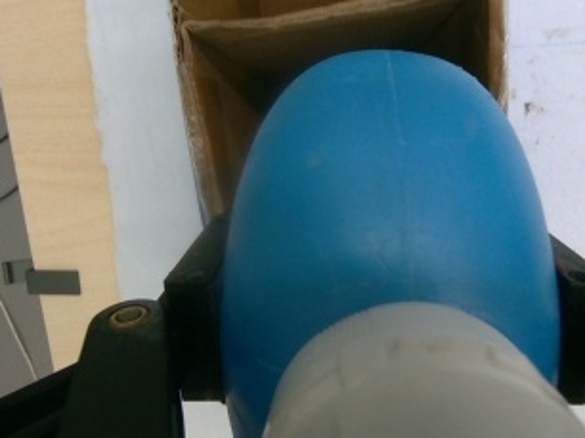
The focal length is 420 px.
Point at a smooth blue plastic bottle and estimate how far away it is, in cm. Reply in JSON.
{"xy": [387, 213], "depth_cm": 7.0}
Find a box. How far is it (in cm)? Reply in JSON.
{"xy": [260, 27], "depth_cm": 12.8}
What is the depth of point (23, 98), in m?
0.32
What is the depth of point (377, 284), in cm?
6.6
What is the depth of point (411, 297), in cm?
6.6
